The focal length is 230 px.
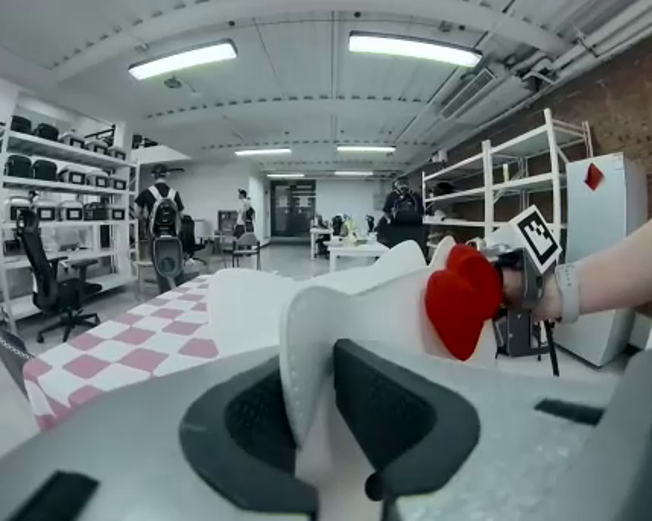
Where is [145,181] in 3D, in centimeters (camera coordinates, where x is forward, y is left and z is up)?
(476.0, 469.8, 192.7)

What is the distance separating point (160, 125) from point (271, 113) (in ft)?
7.081

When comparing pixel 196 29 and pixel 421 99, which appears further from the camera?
pixel 421 99

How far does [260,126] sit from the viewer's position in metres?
4.021

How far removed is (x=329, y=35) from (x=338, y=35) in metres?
0.096

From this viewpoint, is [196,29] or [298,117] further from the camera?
[298,117]

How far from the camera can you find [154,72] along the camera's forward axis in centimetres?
150.9

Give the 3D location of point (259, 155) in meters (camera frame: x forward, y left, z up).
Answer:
(4.830, 1.556, 2.412)

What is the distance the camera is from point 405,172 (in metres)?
4.893

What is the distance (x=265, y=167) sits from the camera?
4.923 metres

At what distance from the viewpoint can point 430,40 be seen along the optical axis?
1331 mm

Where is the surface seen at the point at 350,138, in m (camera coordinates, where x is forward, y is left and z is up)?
(4.631, -0.558, 2.686)

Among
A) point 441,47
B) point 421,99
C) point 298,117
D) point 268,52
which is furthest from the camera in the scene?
point 298,117

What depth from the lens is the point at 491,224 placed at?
7.959 feet

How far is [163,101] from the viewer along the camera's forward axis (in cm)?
266.8

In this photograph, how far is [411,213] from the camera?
8.634 ft

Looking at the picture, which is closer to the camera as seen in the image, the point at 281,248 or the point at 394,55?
the point at 394,55

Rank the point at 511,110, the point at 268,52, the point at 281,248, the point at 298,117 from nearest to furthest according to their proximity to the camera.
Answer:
the point at 268,52 < the point at 511,110 < the point at 298,117 < the point at 281,248

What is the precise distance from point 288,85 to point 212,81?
1.086 meters

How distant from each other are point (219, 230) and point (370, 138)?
4025 millimetres

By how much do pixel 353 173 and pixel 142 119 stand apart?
4507mm

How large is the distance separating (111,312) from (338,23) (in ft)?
13.407

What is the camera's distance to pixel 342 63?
7.094ft
